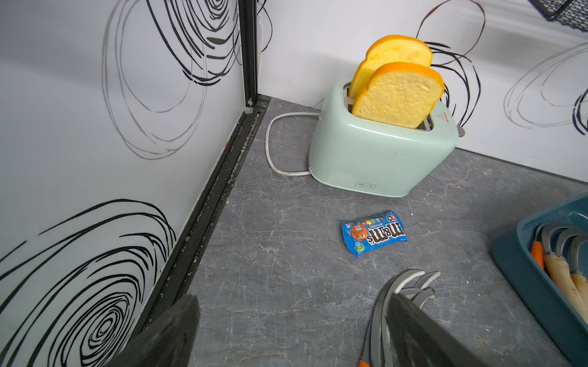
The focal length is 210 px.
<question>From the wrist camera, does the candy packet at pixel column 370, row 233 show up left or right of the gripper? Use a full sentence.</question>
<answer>From the hand's current position, the candy packet at pixel column 370, row 233 is to the right.</answer>
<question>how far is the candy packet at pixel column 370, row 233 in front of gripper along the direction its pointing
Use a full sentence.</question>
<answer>Along the tool axis, the candy packet at pixel column 370, row 233 sits beyond the tool tip by 24.2 cm.</answer>
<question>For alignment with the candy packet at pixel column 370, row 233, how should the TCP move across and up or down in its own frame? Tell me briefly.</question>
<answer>Shift 14.7 cm to the right and 16.2 cm down.</answer>
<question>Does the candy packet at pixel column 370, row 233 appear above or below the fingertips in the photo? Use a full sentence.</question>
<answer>The candy packet at pixel column 370, row 233 appears above the fingertips in the photo.</answer>
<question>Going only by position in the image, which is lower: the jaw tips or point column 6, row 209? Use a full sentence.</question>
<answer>In the image, the jaw tips appear lower than point column 6, row 209.</answer>
